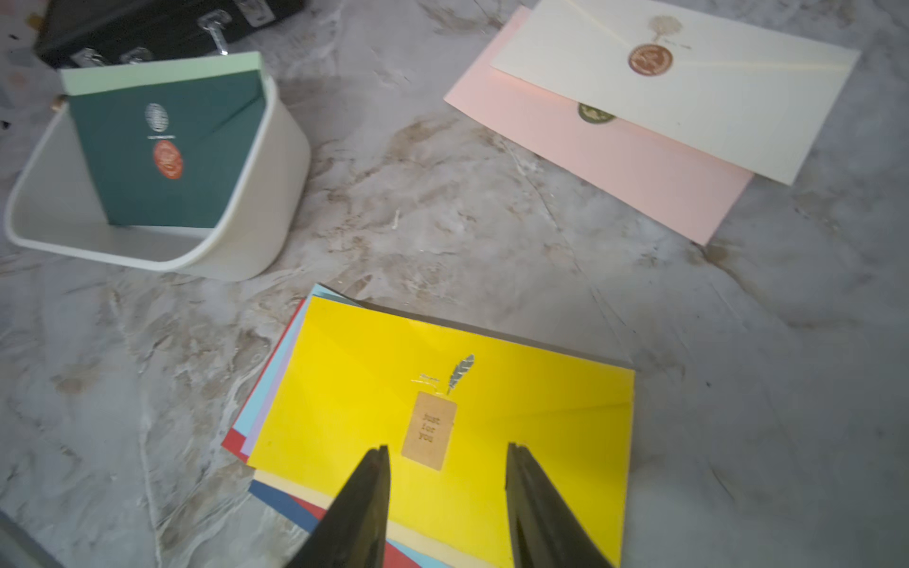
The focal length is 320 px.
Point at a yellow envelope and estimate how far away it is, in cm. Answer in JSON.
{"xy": [492, 393], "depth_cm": 19.4}
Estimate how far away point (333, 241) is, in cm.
26.0
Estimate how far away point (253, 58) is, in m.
0.227
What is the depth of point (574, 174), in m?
0.229
